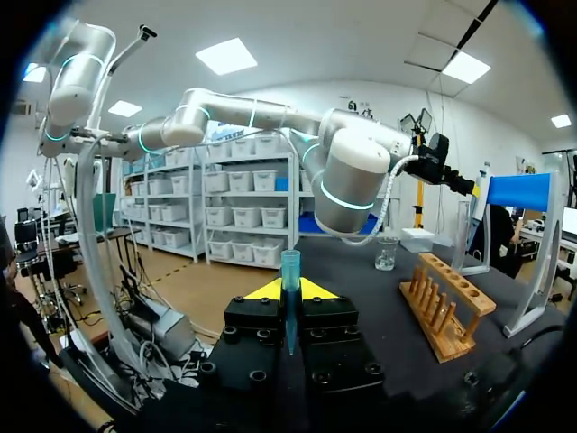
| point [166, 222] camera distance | 2.4 metres |
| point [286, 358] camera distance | 0.2 metres |
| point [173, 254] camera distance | 2.5 metres |
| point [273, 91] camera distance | 2.5 metres |
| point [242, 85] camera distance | 2.4 metres |
